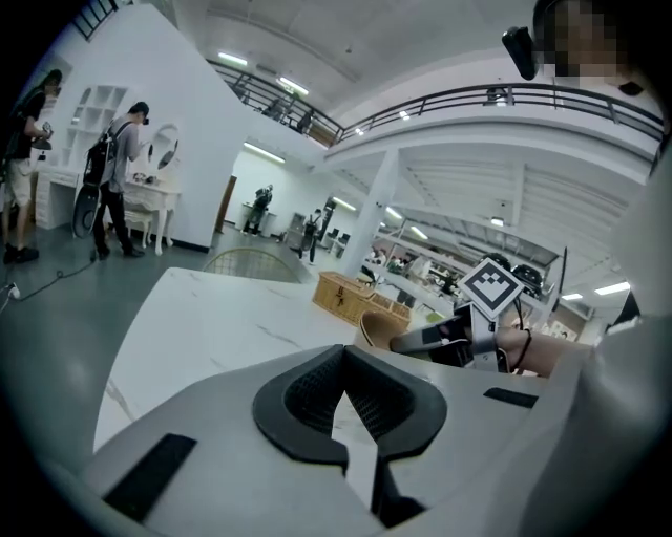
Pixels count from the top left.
Please report the distance between the lens and the held bowl at (x=379, y=327). Use cm. 22.4 centimeters.
Does the spot at (x=240, y=325) lie beyond 60 centimeters of the camera? Reply YES or NO. NO.
What's the as-the-crow-flies distance from the spot at (x=321, y=320) to the held bowl at (x=379, y=327) in cm? 23.4 centimeters.
In three-dimensional space, how far apart are the spot at (x=410, y=209) and the spot at (x=249, y=145) in cm? 446.7 centimeters.
Estimate depth: the spot at (x=419, y=338). Use cm. 19.2 centimeters.
What distance separates the spot at (x=347, y=137) from the spot at (x=419, y=338) in cm? 503.2 centimeters.
How far back from the lens is the spot at (x=410, y=209) in cm? 179.9 centimeters.
